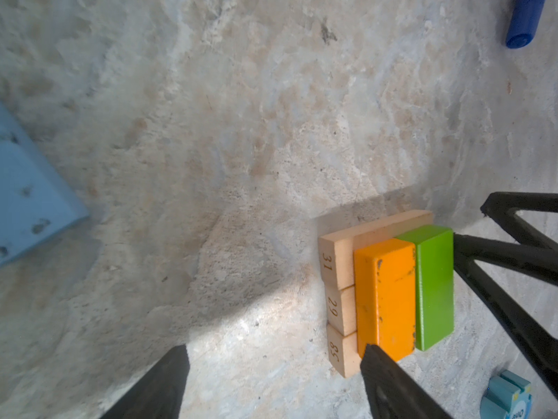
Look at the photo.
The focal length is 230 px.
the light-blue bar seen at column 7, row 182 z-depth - 64 millimetres
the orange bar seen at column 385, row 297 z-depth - 112 millimetres
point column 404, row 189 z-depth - 154 millimetres
